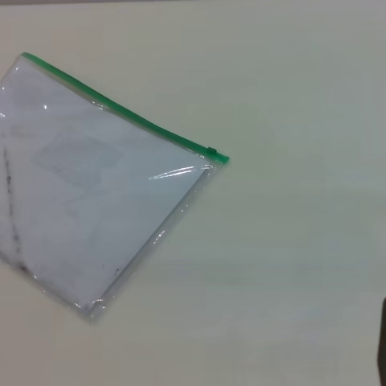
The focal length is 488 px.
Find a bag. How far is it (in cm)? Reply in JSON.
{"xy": [88, 202], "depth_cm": 56.6}
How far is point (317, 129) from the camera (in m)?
0.61
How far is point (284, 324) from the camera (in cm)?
48.7
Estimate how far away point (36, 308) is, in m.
0.50
